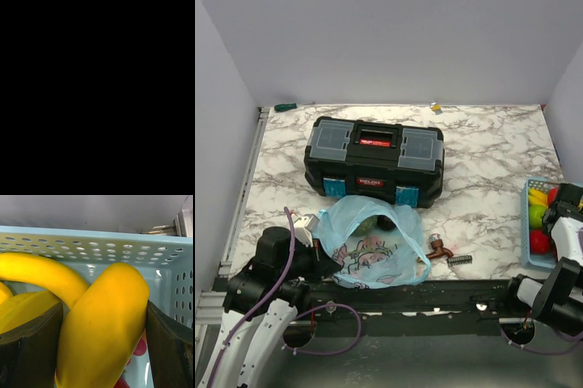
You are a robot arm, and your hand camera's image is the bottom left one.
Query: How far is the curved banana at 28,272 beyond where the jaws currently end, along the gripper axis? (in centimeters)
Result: 4.7
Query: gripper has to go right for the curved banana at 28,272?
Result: no
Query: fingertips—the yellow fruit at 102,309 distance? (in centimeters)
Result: 3.8
